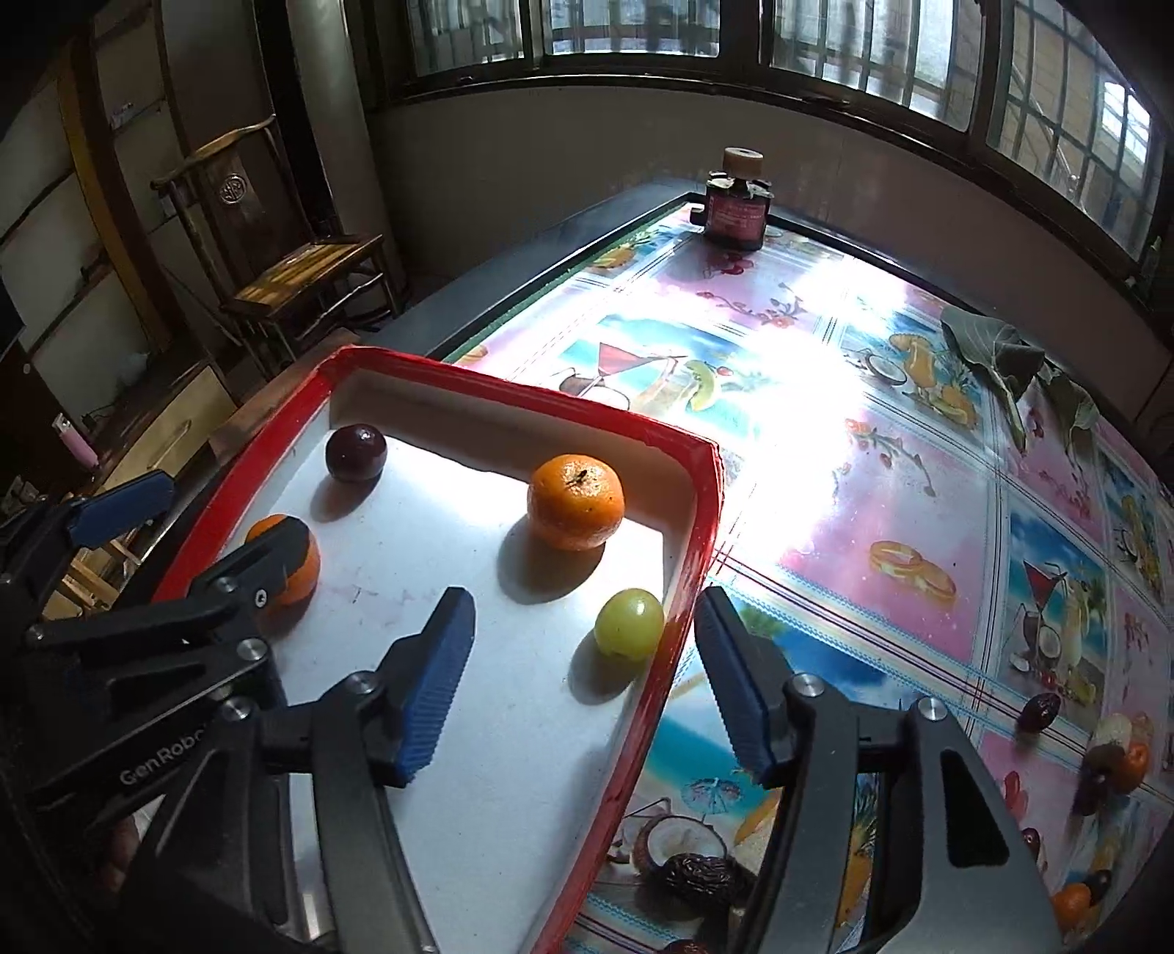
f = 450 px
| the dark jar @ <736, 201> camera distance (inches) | 12.2 |
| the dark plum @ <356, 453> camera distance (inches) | 7.2 |
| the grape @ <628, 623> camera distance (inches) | 5.7 |
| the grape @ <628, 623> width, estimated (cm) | 2.3 |
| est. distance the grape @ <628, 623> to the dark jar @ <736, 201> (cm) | 34.9 |
